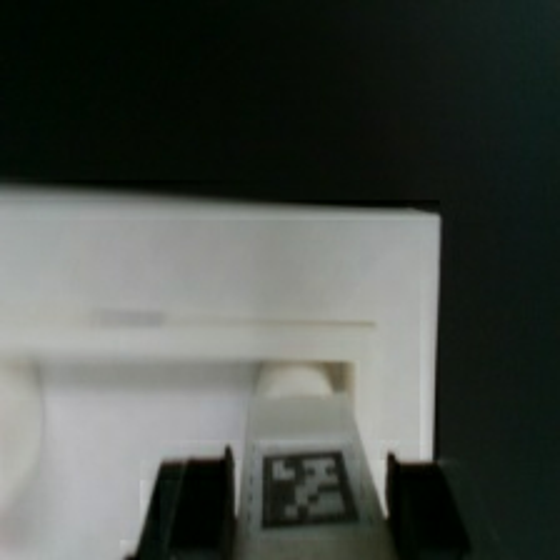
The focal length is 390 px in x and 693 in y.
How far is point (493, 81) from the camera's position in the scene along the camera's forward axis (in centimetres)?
15.1

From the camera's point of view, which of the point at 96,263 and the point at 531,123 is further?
the point at 531,123

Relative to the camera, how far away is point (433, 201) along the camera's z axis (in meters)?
0.153

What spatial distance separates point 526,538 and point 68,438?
18.7 cm

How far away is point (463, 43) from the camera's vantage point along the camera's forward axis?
14.9 cm

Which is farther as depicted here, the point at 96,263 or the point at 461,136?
the point at 461,136

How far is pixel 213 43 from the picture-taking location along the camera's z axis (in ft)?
0.478

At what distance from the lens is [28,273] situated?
123 millimetres

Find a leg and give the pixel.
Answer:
[306, 486]

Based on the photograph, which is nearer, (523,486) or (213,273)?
(213,273)

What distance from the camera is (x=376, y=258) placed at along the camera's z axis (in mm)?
127

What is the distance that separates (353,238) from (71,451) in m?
0.117

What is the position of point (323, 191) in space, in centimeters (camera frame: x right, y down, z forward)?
(1.5, -1.8, 15.1)

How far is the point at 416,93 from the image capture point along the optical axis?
0.150 metres

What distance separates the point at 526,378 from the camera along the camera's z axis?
0.160m

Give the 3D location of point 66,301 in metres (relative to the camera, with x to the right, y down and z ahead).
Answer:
(-0.068, 0.005, 0.124)

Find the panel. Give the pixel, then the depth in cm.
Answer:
(201, 313), 12.6 cm

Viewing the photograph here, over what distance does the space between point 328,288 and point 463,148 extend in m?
0.067
